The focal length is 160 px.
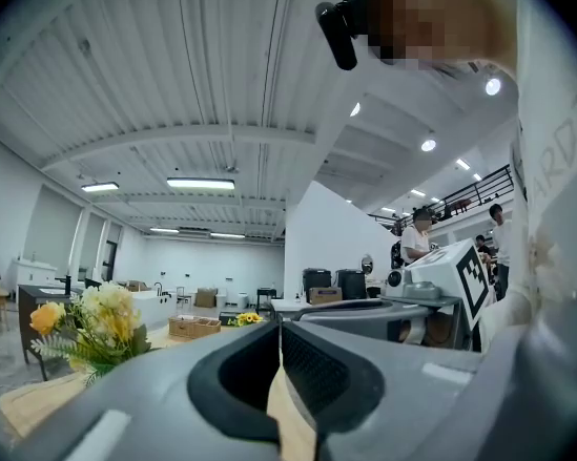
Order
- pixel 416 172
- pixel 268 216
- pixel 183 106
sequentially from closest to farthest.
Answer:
pixel 183 106, pixel 268 216, pixel 416 172

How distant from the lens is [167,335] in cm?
64.9

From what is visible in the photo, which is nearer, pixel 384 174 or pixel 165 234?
pixel 165 234

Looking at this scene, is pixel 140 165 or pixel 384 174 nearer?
pixel 140 165

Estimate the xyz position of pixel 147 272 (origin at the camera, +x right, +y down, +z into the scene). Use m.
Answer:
(-4.903, 1.401, 4.236)

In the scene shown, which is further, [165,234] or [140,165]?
[165,234]

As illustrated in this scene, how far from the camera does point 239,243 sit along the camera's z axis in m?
5.16

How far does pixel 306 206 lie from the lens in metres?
4.02

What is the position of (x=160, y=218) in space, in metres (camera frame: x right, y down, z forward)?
(-4.190, -0.447, 4.308)

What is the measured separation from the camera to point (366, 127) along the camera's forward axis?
4.64 meters

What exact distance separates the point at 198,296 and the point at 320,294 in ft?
13.95

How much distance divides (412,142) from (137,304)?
29.681 ft

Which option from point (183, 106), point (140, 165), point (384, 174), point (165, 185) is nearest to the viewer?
point (183, 106)

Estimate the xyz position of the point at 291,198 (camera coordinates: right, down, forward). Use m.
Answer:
(0.067, -0.652, 3.250)

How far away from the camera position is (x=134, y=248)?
154.88 inches

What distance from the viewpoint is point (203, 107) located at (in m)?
1.44

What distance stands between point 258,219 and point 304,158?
8.970ft

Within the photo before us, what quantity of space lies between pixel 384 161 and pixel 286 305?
23.137 ft

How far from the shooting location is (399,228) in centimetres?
633.6

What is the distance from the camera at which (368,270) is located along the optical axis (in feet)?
13.25

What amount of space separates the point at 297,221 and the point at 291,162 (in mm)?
1221

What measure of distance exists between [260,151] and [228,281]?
4.19 meters

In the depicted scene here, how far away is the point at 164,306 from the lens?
2674 mm
